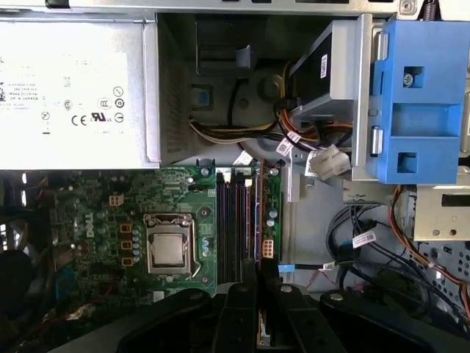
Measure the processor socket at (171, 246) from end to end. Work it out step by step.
Actual span ≈ 6.6 cm
Edges: (169, 213), (174, 274)
Span in the image = √((174 - 169)² + (274 - 213)²) = 61 px
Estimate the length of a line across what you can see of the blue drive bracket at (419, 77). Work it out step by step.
Actual span ≈ 8.1 cm
Edges: (413, 183), (423, 21)
Span in the image = √((423 - 413)² + (183 - 21)²) = 162 px
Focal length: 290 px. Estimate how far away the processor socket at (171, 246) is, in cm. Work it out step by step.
Depth = focal length · actual span / span in the image = 290 · 6.6 / 61 = 31.4 cm
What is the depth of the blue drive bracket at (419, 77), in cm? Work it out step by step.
Depth = focal length · actual span / span in the image = 290 · 8.1 / 162 = 14.5 cm
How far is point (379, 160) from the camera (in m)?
0.157
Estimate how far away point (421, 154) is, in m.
0.151
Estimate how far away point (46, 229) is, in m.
0.250
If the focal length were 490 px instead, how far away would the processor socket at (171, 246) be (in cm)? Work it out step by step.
Depth = focal length · actual span / span in the image = 490 · 6.6 / 61 = 53.0 cm
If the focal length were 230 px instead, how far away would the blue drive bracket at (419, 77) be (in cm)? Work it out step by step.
Depth = focal length · actual span / span in the image = 230 · 8.1 / 162 = 11.5 cm
